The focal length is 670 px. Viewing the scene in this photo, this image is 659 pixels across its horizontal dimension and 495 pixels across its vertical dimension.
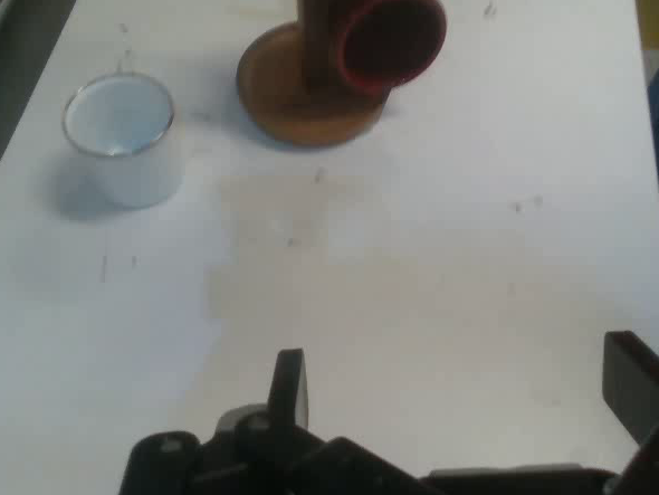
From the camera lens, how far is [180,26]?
0.706 metres

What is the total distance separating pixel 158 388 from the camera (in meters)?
0.519

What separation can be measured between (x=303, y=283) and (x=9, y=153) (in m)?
0.303

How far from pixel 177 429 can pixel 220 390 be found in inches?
1.65

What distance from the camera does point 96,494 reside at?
0.481 meters

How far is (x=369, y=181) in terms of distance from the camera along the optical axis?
24.16 inches

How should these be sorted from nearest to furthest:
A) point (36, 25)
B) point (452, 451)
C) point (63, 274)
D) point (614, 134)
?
point (452, 451), point (63, 274), point (614, 134), point (36, 25)

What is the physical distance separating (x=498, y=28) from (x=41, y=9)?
19.28 inches

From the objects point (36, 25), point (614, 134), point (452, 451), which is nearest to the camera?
point (452, 451)

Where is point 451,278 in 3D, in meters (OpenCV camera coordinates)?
(0.103, 0.026, 0.566)

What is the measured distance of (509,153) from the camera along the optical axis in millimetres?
631

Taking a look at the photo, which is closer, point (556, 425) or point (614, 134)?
point (556, 425)

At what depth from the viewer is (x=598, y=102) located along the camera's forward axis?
2.171ft

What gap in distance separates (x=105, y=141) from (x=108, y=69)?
0.351 ft

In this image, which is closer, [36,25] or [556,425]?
[556,425]

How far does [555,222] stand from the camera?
1.952 ft

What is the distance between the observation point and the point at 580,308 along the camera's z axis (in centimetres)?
55.5

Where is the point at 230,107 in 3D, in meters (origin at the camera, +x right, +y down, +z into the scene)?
(-0.096, -0.136, 0.655)

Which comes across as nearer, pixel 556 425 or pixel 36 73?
pixel 556 425

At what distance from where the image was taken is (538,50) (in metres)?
0.694

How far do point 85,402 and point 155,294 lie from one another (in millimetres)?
99

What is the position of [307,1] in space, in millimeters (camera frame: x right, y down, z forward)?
(-18, -200, 551)

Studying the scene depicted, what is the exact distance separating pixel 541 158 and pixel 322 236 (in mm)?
220
